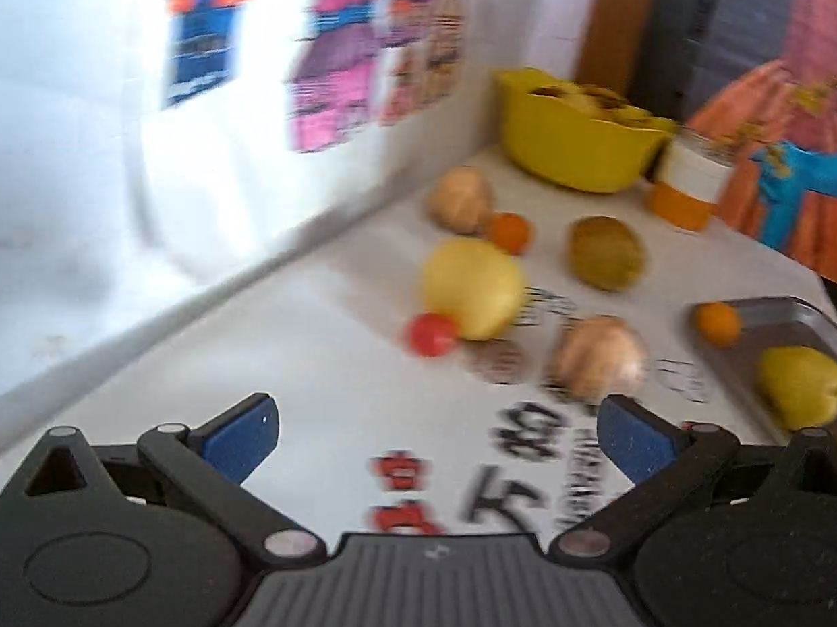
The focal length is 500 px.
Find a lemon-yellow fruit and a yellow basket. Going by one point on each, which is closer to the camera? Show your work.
Lemon-yellow fruit: pixel (473, 282), depth ≈ 26.2 cm
Yellow basket: pixel (552, 137), depth ≈ 48.9 cm
Depths: 26.2 < 48.9
Closer: lemon-yellow fruit
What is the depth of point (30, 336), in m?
0.143
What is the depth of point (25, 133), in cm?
11.6
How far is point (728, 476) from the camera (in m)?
0.078
